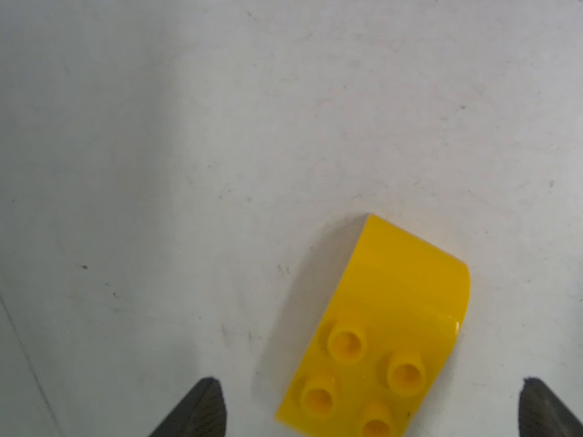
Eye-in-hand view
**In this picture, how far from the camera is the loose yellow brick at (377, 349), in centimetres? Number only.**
9.6

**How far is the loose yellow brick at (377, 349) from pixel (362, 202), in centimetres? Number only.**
3.5

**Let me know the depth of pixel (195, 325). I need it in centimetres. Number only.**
13.0

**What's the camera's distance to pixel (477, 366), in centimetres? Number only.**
11.2

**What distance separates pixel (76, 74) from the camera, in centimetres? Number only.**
11.7

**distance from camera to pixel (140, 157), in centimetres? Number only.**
11.9

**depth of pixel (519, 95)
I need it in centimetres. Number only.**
8.9

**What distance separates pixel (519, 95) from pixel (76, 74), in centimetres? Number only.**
11.7

